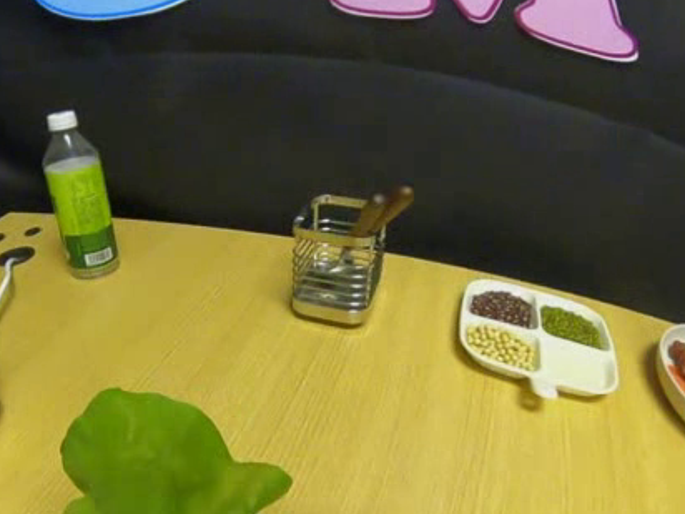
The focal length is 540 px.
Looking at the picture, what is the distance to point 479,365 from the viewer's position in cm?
45.5

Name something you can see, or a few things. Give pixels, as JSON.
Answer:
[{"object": "greens", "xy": [162, 486]}]

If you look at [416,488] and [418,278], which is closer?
[416,488]

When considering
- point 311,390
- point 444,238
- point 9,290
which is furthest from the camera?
point 444,238

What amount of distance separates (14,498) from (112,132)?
0.568 m

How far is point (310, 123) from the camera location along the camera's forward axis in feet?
2.101

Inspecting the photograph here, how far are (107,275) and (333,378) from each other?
0.978 feet

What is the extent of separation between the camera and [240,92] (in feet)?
2.084

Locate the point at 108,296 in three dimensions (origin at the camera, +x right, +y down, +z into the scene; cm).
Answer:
(-23.6, 4.1, 52.0)

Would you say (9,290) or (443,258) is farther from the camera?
(443,258)

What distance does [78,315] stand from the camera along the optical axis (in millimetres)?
484

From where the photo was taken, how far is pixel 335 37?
0.586 m

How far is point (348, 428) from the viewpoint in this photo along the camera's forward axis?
0.376m

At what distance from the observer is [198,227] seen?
2.289 feet

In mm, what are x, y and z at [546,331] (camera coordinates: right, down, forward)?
(192, 65, 482)

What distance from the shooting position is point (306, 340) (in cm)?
47.8

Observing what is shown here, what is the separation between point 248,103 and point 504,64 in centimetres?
30.8

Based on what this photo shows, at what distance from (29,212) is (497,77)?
0.710m
